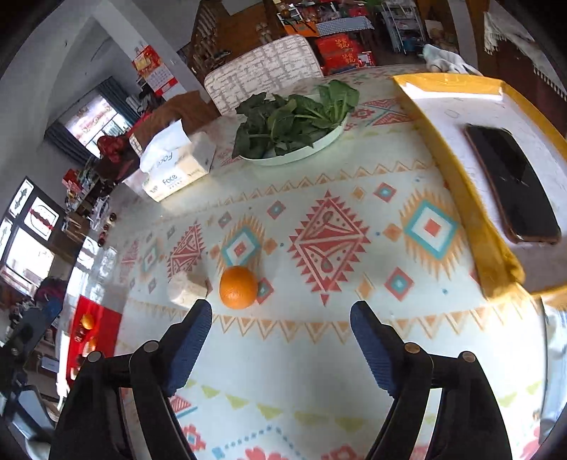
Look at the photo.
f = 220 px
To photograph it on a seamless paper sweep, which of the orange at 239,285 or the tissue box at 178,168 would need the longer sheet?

the tissue box

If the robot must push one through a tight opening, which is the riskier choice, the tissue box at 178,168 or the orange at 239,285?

the tissue box

